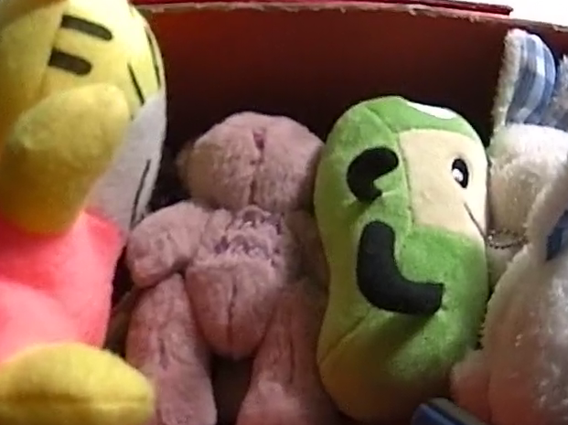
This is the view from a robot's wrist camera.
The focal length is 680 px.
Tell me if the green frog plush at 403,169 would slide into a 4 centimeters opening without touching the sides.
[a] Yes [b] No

b

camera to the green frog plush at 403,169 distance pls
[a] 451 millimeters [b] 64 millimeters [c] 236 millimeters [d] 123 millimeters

c

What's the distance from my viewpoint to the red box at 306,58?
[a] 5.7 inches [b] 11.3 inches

b

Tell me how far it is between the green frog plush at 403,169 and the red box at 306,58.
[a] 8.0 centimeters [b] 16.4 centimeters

a

